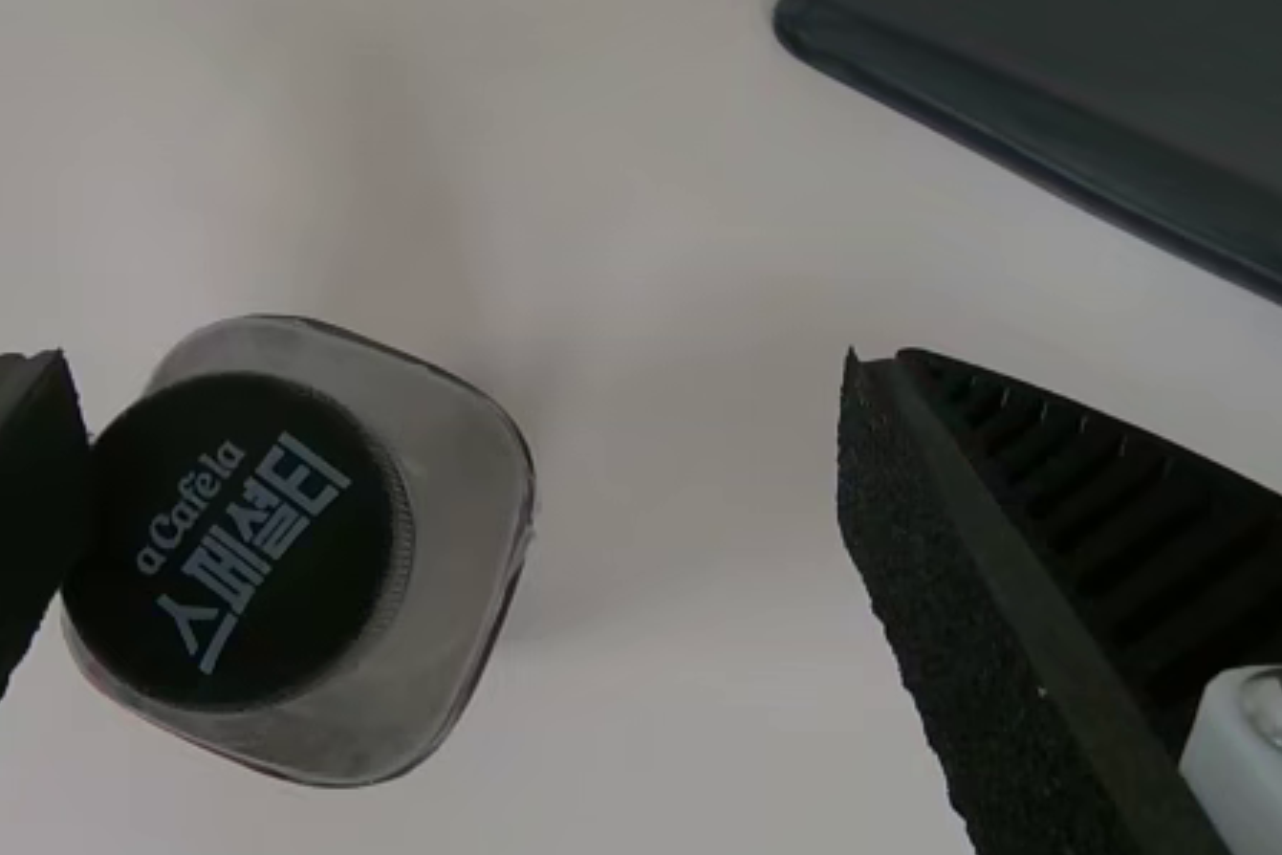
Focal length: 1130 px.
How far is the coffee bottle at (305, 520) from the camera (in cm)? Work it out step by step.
Physical size ≈ 6.1 cm
Edge pixels: (217, 753), (373, 342)
Size in the image = sqrt((373 - 217)^2 + (753 - 342)^2) = 440 px
Distance = focal length * physical size / size in the image = 1130 * 6.1 / 440 = 15.7 cm
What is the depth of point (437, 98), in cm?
30.5
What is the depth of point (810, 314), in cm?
30.2
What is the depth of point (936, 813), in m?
0.283
